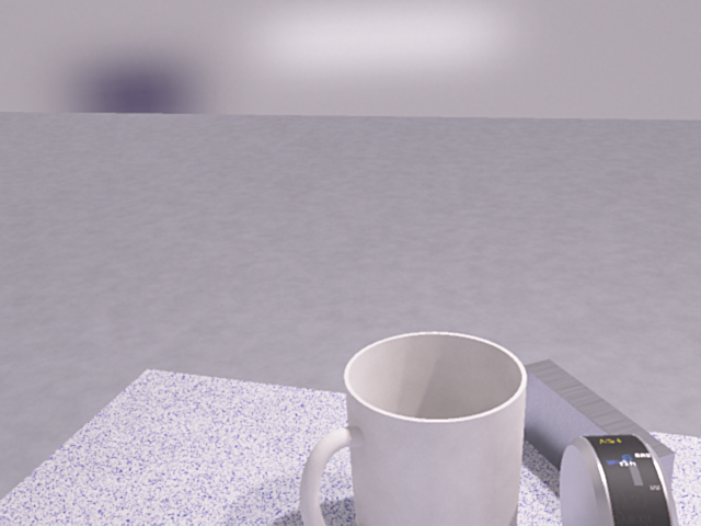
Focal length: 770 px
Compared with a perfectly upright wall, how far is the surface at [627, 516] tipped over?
45°
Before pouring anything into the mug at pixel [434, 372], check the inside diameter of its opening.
9 centimeters
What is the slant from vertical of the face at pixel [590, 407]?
90°
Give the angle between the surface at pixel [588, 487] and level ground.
88°
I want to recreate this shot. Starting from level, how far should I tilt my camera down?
21°
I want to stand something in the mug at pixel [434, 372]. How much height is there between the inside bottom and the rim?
10 centimeters
